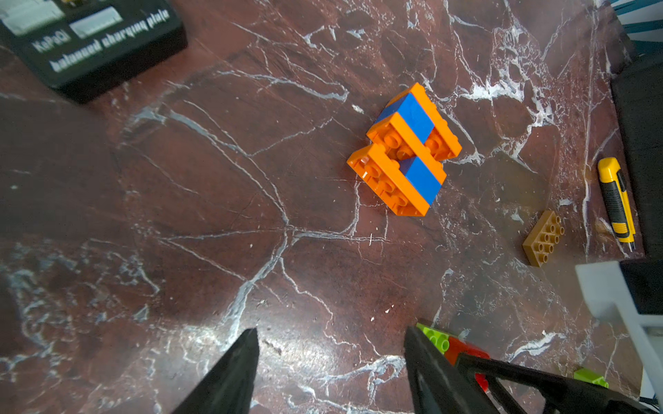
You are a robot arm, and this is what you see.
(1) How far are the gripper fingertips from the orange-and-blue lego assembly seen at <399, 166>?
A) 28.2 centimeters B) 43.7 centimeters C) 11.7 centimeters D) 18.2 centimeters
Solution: C
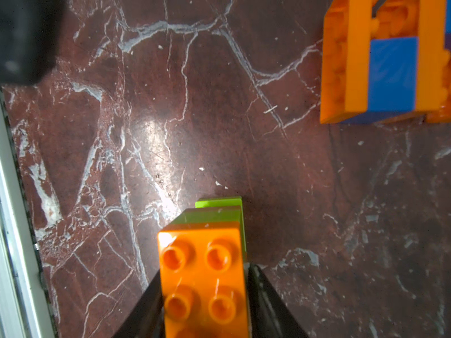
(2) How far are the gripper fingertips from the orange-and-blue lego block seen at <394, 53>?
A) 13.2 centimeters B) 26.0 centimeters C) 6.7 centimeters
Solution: A
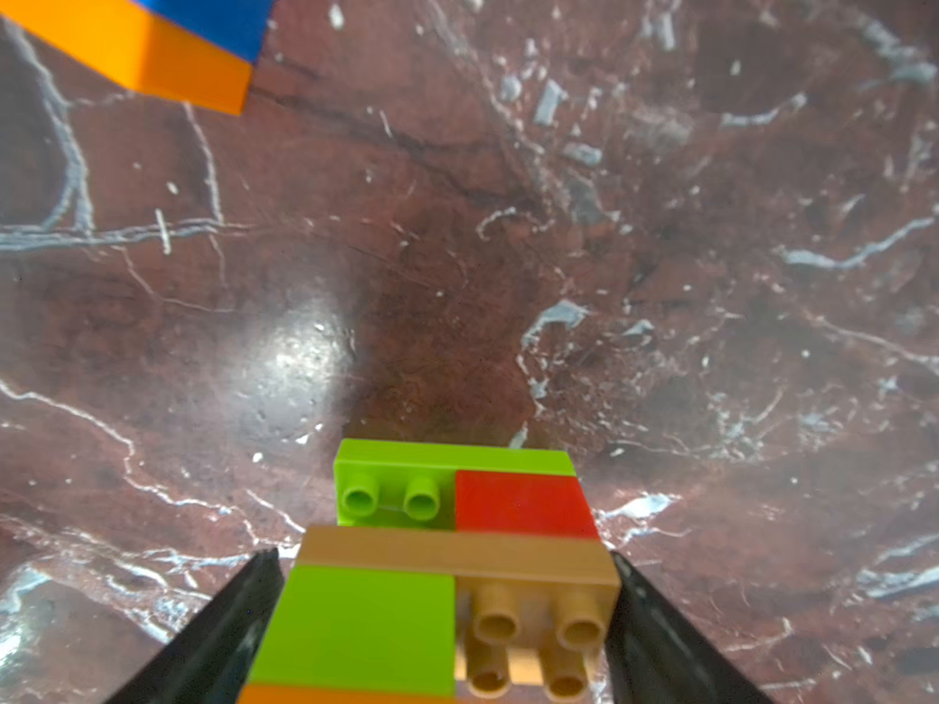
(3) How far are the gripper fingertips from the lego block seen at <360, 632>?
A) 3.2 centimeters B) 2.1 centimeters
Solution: A
